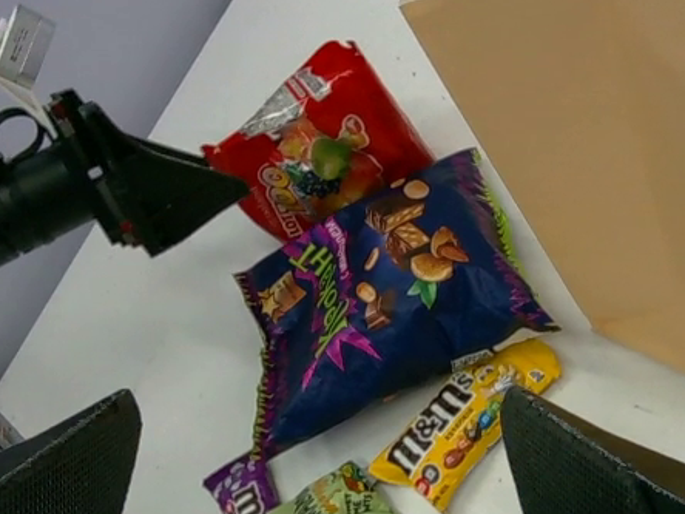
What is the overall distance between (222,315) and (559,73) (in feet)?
1.462

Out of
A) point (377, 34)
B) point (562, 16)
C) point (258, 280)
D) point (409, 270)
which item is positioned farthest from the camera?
point (377, 34)

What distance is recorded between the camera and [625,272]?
287 millimetres

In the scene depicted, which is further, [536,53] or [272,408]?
[272,408]

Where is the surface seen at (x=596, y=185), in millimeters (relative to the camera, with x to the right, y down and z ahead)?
(96, -27, 235)

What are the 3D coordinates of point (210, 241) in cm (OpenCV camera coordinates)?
(-14.2, -1.6, 65.3)

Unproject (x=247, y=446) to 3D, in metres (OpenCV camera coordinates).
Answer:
(-0.079, 0.157, 0.489)

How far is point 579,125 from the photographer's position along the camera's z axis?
21.0 cm

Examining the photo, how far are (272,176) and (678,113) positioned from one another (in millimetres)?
349

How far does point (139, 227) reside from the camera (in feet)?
1.325

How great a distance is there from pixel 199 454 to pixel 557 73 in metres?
0.436

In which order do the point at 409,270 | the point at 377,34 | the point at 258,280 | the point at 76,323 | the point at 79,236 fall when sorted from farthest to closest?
the point at 79,236 → the point at 76,323 → the point at 377,34 → the point at 258,280 → the point at 409,270

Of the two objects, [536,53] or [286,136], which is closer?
[536,53]

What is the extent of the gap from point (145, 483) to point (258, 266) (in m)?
0.226

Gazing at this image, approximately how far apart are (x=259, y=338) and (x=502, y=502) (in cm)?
26.0

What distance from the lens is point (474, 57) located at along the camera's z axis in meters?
0.209

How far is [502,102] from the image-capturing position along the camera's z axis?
0.221m

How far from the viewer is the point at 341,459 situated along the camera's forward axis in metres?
0.436

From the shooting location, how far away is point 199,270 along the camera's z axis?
0.639 m

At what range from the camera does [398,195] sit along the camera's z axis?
1.450 ft

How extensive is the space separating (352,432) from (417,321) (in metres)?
0.117

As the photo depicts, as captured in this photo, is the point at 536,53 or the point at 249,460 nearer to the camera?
the point at 536,53

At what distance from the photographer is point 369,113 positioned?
1.499 feet
